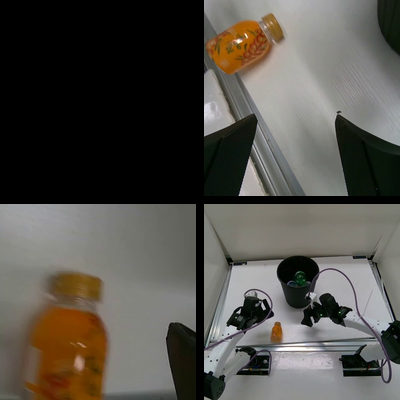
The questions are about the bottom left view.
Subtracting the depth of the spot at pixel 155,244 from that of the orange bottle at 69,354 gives -6.9 cm.
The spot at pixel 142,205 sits 28.4 cm from the camera.
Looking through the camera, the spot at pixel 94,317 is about 25.3 cm away.
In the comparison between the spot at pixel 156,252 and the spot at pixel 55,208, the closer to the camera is the spot at pixel 55,208.
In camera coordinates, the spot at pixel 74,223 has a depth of 26.6 cm.
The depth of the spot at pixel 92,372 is 24.0 cm.
